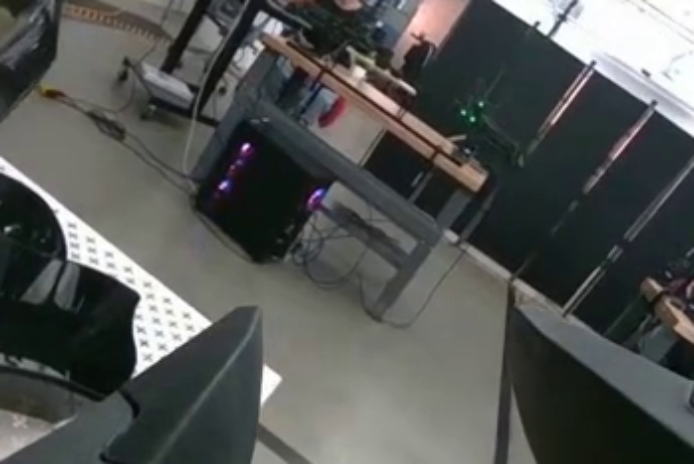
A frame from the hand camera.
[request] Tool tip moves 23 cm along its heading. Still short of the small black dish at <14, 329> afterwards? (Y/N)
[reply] N
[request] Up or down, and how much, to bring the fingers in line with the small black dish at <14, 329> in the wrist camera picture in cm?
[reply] down 9.6 cm
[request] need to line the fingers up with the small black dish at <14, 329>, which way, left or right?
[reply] left
